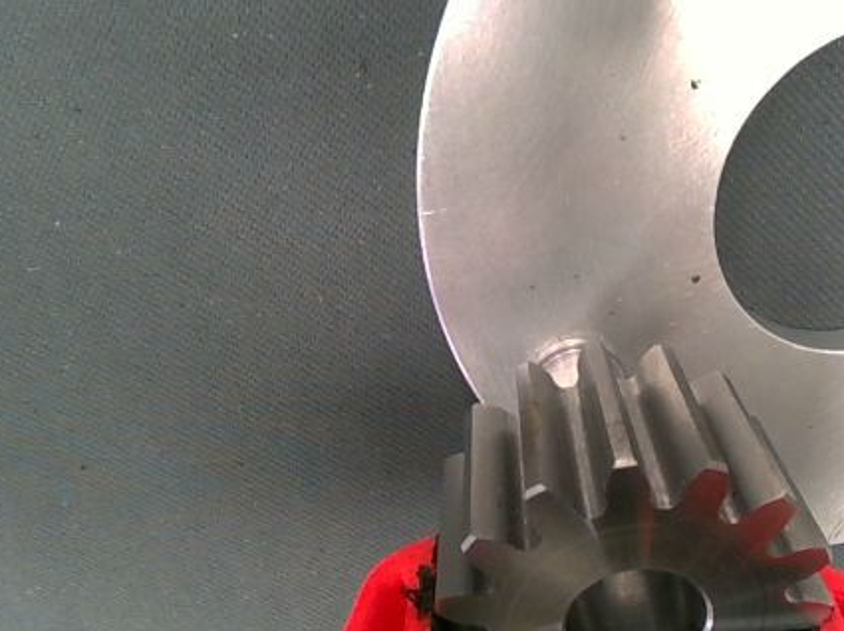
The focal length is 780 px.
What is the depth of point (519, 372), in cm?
9.5
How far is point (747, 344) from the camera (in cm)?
12.5
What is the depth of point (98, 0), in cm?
10.0
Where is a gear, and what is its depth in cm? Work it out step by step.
Location: (630, 564)
Opposite edges: (439, 547), (825, 547)
Size in pixels = 825 − 439 = 386 px
Real size ≈ 3.9 cm
Distance = focal length × real size / size in pixels = 780 × 3.9 / 386 = 7.9 cm
